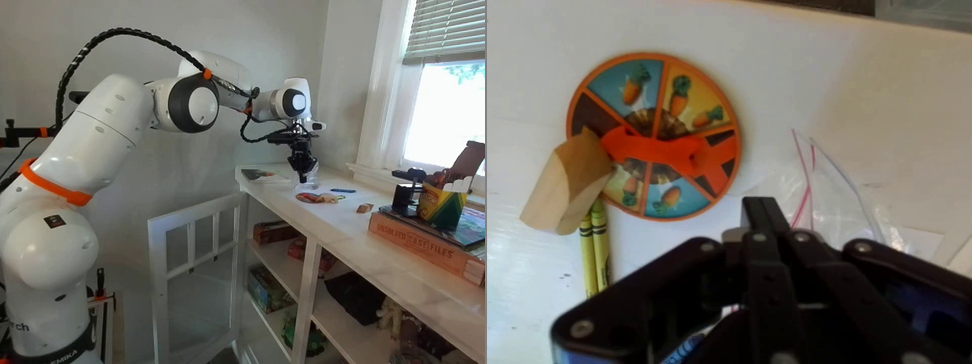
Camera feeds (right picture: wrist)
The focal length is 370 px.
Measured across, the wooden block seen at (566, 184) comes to 34 millimetres.
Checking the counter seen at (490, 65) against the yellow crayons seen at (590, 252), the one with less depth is the counter.
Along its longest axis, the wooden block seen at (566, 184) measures 62 millimetres.
